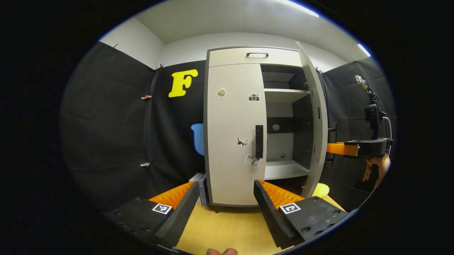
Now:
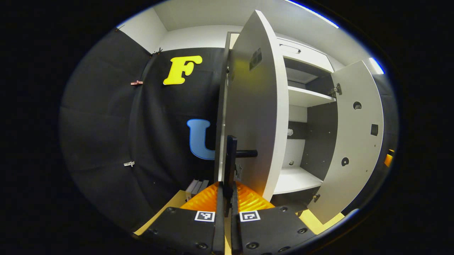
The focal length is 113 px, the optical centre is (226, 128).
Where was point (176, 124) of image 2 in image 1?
[183, 130]
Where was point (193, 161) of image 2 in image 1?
[199, 160]
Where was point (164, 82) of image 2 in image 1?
[169, 95]
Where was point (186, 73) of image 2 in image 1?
[186, 86]
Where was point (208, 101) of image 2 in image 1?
hidden
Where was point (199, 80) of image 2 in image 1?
[198, 91]
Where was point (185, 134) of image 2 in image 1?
[190, 137]
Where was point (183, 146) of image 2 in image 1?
[189, 147]
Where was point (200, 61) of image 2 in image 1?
[196, 74]
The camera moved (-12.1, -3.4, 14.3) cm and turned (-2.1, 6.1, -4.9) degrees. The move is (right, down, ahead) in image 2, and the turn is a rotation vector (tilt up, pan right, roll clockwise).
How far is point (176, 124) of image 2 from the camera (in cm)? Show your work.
Match in image 1: (183, 130)
Lens distortion: small
With the camera's turn undone = (183, 130) rotated by (2.1, -6.1, 4.9) degrees = (169, 121)
Parallax in x = 169 - 176 = -7 px, too small to triangulate
Depth by eye: about 75.0 cm
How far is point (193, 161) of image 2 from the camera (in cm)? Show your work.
Match in image 1: (199, 160)
Lens distortion: too large to triangulate
Depth by eye: about 77.7 cm
